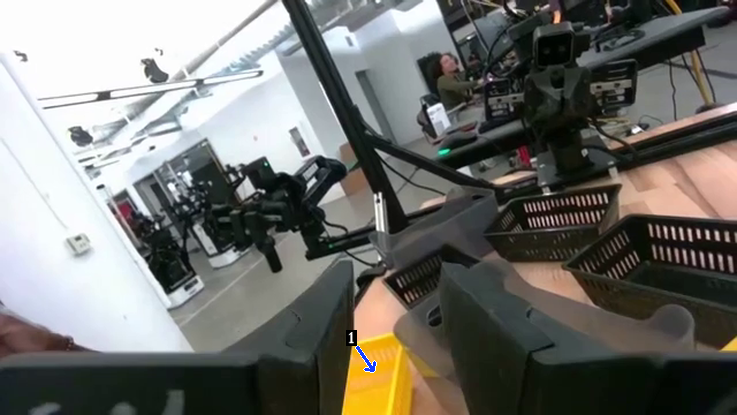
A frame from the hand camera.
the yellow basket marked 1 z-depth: 401 mm
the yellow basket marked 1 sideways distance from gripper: 2 mm to the left
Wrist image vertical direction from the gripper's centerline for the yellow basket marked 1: down
